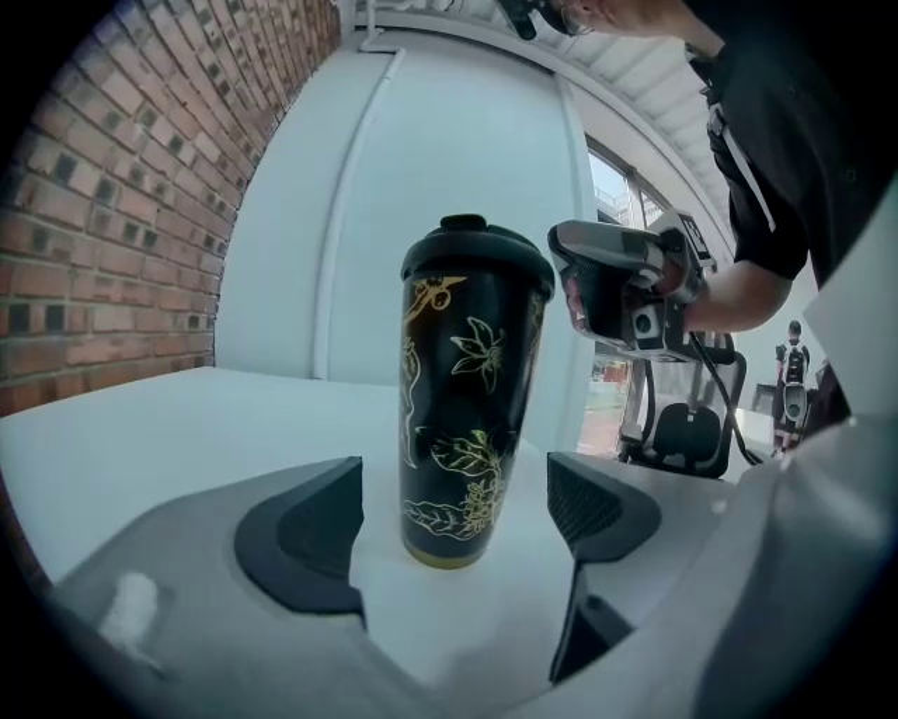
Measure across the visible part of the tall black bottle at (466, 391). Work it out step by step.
Actual span ≈ 6.7 cm
Opposite edges: (400, 390), (528, 393)
Span in the image = √((528 − 400)² + (393 − 390)²) = 128 px
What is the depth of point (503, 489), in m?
0.113
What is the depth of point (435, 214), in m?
0.602
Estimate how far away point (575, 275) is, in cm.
17.0
